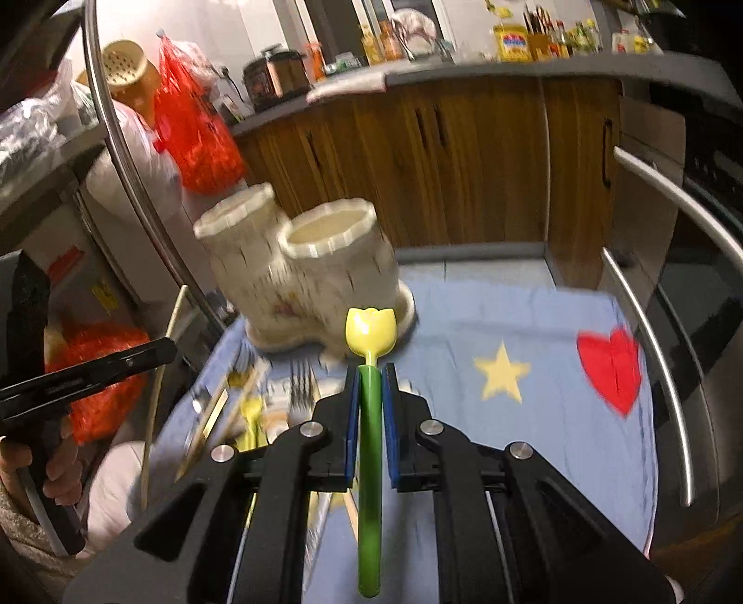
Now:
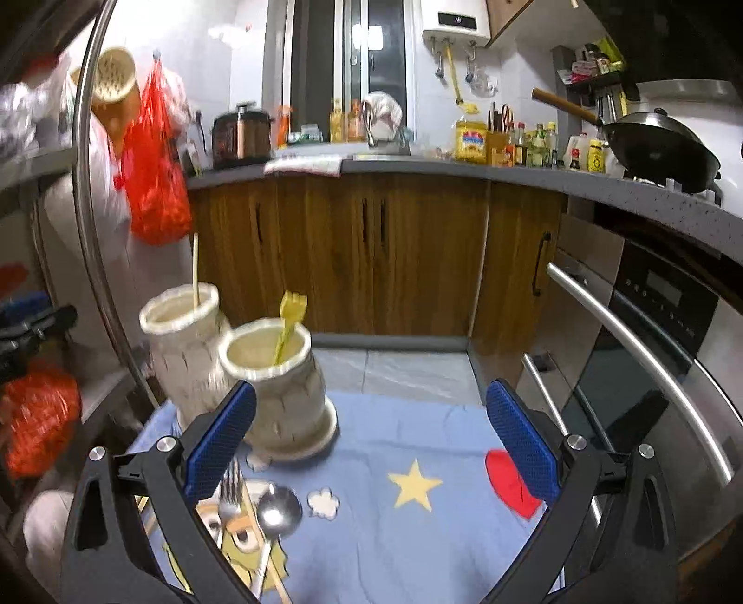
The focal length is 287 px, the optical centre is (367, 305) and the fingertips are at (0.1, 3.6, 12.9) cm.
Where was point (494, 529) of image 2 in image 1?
[590, 426]
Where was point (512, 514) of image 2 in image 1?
[609, 408]
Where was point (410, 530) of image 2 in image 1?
[500, 424]
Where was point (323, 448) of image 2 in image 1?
[401, 337]
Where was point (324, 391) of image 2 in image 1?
[395, 268]
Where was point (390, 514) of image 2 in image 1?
[476, 404]
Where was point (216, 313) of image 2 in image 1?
[272, 205]
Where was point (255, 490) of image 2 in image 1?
[328, 391]
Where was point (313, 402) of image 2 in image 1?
[386, 282]
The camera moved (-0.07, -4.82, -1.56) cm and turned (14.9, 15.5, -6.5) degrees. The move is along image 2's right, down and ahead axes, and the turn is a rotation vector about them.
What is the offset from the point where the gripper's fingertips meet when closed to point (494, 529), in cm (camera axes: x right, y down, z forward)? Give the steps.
In image 1: (590, 426)
Lens distortion: too large to triangulate
Depth ≈ 17.1 cm
Right of the camera ≈ 10.9 cm
Down from the camera ≈ 19.3 cm
From the fingertips = (right, down, depth) − fingertips = (10.9, 19.3, 17.1) − (0.1, 3.6, 12.9) = (10.8, 15.7, 4.2) cm
Between the fingers? no
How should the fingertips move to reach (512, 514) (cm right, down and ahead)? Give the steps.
In image 1: (609, 408)
Lens distortion: too large to triangulate
Depth ≈ 18.1 cm
Right of the camera ≈ 13.0 cm
Down from the camera ≈ 18.8 cm
From the fingertips = (right, down, depth) − fingertips = (13.0, 18.8, 18.1) − (0.1, 3.6, 12.9) = (12.9, 15.2, 5.2) cm
Between the fingers? no
